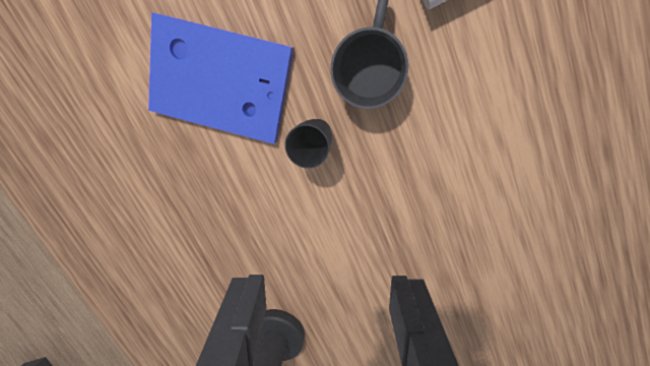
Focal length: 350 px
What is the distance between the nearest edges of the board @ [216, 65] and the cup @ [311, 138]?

0.029 m.

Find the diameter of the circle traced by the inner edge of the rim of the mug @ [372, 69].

0.072 m.

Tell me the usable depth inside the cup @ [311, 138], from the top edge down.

0.070 m.

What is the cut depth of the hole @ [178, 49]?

0.007 m.

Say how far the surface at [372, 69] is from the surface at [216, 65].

0.184 m.

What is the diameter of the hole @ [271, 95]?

0.009 m.

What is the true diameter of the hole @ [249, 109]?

0.018 m.

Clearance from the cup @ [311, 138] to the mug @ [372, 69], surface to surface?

0.038 m.

